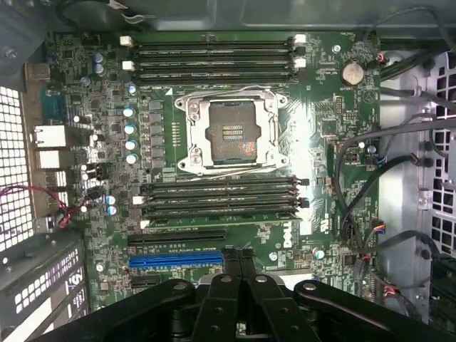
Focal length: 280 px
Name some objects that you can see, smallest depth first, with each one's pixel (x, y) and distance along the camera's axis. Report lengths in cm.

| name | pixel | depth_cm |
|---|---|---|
| black cable | [449, 123] | 23.0 |
| black cable | [445, 35] | 24.4 |
| black memory slot | [190, 45] | 24.6 |
| black memory slot | [207, 68] | 24.9 |
| green computer motherboard | [203, 144] | 25.0 |
| black memory slot | [210, 79] | 25.1 |
| black memory slot | [135, 240] | 25.4 |
| blue expansion slot | [139, 261] | 25.5 |
| metal CPU socket | [228, 131] | 25.5 |
| black memory slot | [152, 214] | 25.7 |
| black memory slot | [145, 281] | 26.0 |
| black memory slot | [228, 201] | 26.3 |
| black cable | [385, 152] | 26.8 |
| black cable | [387, 73] | 27.0 |
| black cable | [386, 90] | 27.5 |
| black cable | [421, 283] | 29.1 |

